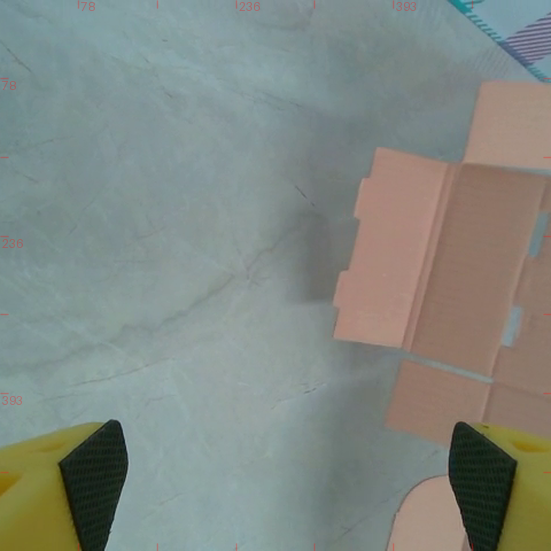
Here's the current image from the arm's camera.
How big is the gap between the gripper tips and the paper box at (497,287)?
145 millimetres
